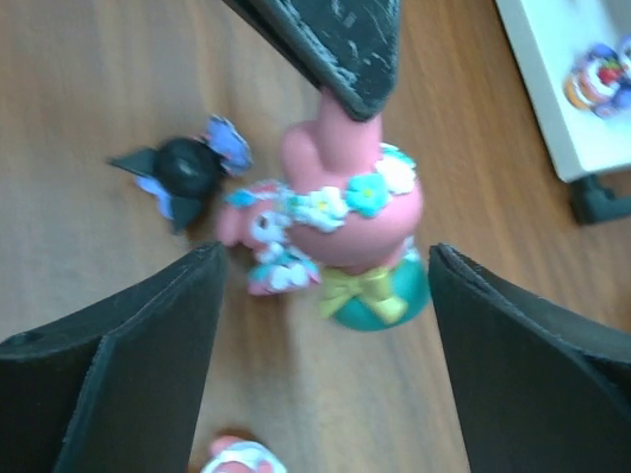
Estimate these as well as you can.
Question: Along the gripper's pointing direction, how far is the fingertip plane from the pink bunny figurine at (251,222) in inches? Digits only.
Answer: 2.1

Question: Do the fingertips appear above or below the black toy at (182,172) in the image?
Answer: below

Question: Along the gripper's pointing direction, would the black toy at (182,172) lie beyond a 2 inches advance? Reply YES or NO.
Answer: YES

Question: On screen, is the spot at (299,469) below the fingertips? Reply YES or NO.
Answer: YES

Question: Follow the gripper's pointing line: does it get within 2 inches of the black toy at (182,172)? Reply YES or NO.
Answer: NO

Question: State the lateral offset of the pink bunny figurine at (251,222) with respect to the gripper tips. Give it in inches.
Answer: left by 1.4

